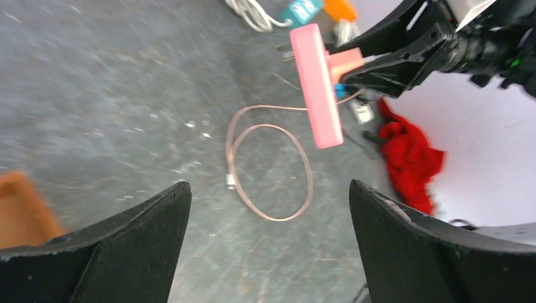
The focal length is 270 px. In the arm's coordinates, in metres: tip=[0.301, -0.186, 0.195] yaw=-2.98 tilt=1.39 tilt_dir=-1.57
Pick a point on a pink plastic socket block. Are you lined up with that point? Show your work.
Pink plastic socket block: pixel (322, 67)
Spot straight below the gripper: (148, 232)
Gap right in the picture ≈ 0.092 m
Gap up in the picture ≈ 0.156 m
Picture right, in the arm's axes = (cos(yaw), sin(yaw)) = (cos(-2.98), sin(-2.98)) = (-0.987, -0.161)
Picture up, in the arm's axes = (-sin(yaw), cos(yaw)) = (0.161, -0.987)
Move = gap right × picture right + gap up × picture up = 0.092 × (-0.987, -0.161) + 0.156 × (0.161, -0.987) = (-0.066, -0.169) m
Goal = tip + move = (0.301, -0.186) + (-0.066, -0.169) = (0.235, -0.355) m
Distance to move = √((-0.066)² + (-0.169)²) = 0.181 m
Lined up (within 0.02 m)? 0.181 ≥ 0.02, so no
